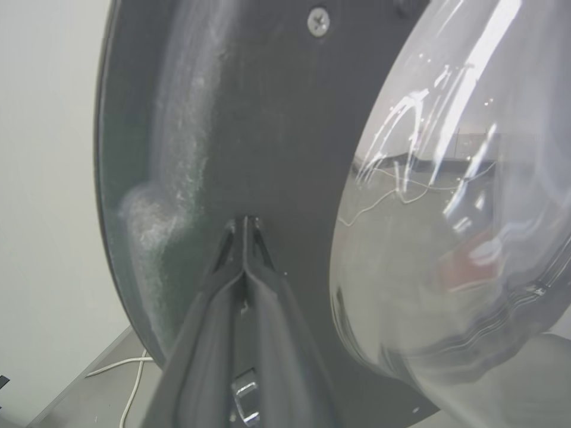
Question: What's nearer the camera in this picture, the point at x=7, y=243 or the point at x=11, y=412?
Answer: the point at x=7, y=243

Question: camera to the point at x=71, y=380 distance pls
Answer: 594 millimetres

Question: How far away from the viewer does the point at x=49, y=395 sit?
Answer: 564 millimetres

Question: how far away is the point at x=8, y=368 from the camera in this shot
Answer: 477 millimetres

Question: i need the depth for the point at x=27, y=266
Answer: 454 millimetres

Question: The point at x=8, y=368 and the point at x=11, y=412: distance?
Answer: 101 millimetres

